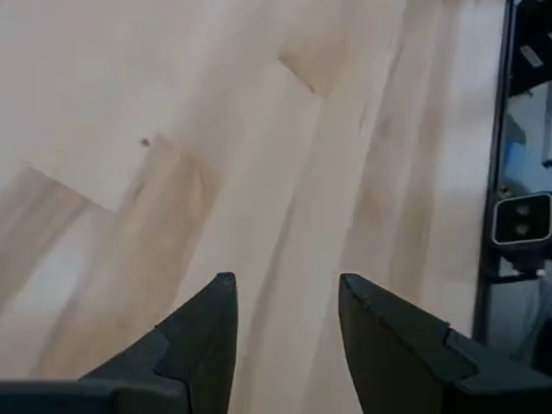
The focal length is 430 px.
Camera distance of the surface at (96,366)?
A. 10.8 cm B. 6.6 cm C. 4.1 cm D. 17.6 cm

D

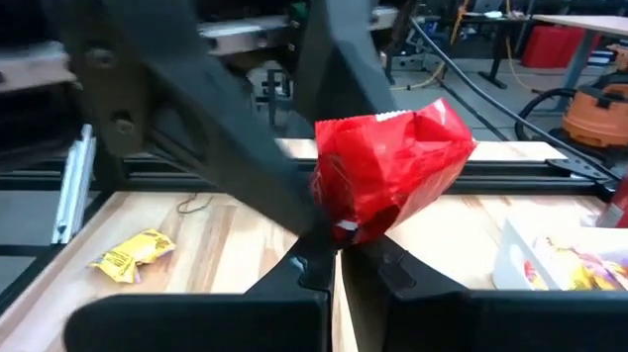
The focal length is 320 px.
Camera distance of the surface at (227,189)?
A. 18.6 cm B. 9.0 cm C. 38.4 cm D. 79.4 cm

B

